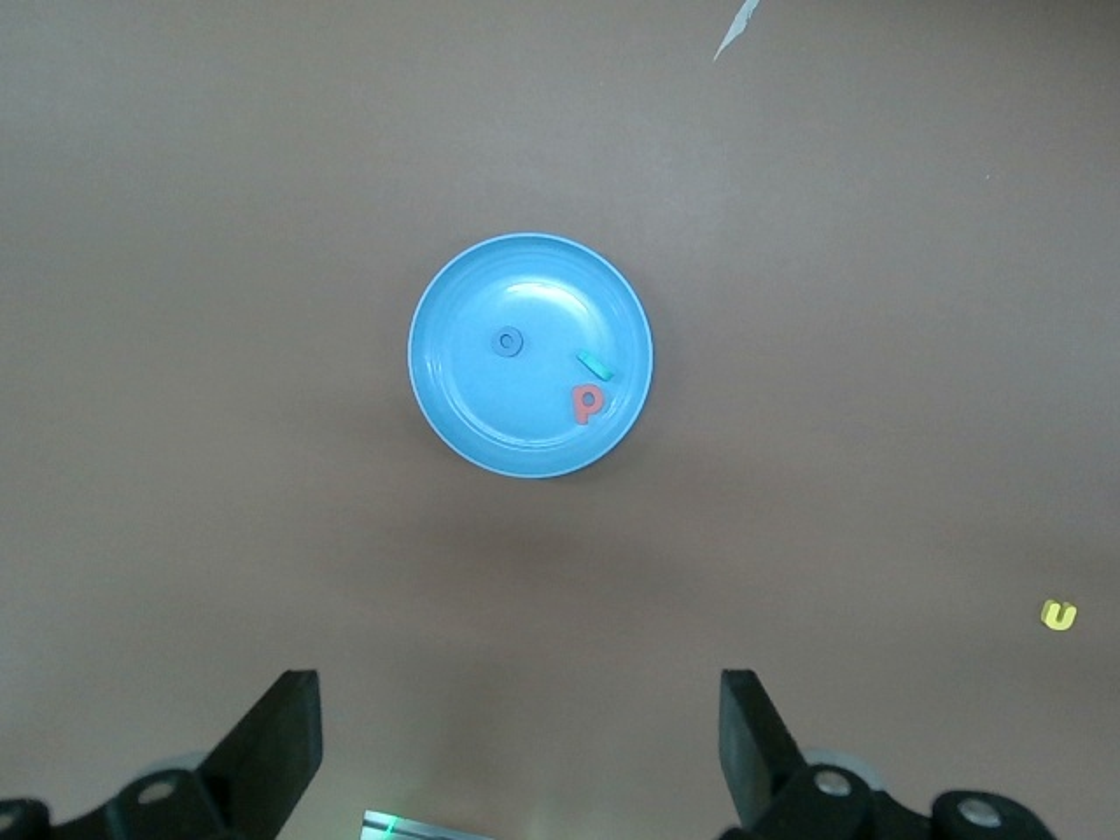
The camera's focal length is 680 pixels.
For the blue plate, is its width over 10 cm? Yes.
